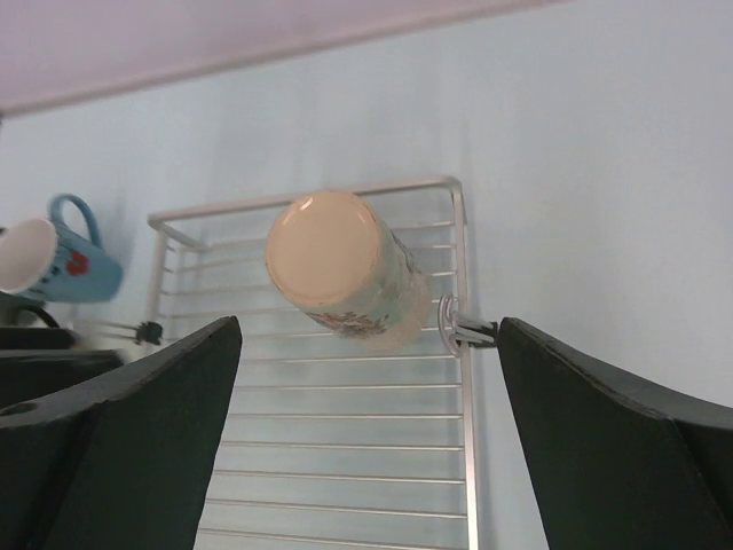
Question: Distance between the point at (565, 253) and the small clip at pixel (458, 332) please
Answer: Approx. 0.165 m

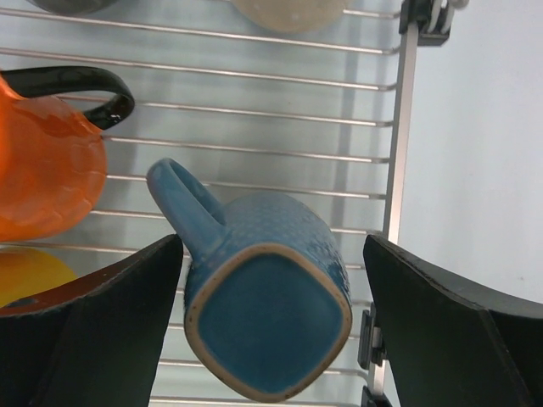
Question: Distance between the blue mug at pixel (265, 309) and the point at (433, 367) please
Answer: Approx. 0.050 m

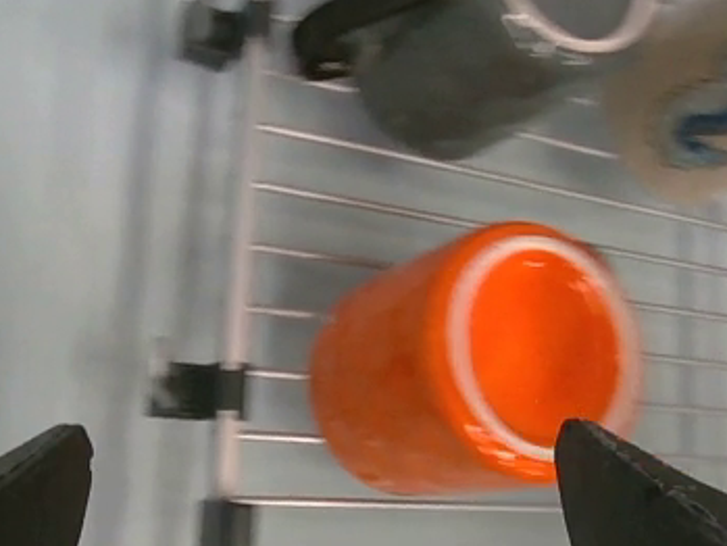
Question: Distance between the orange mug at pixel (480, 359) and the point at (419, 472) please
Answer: Approx. 0.046 m

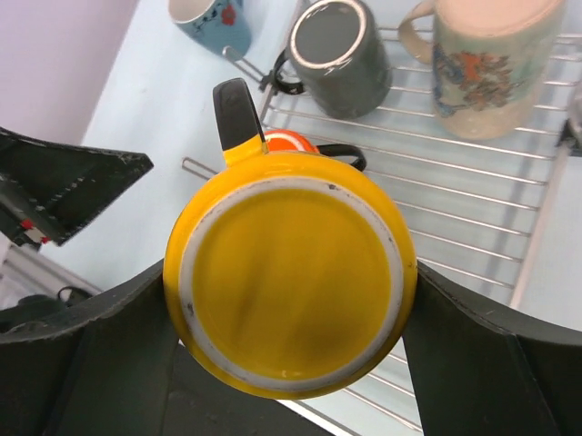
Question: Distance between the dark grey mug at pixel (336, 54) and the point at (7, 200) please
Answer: Approx. 0.263 m

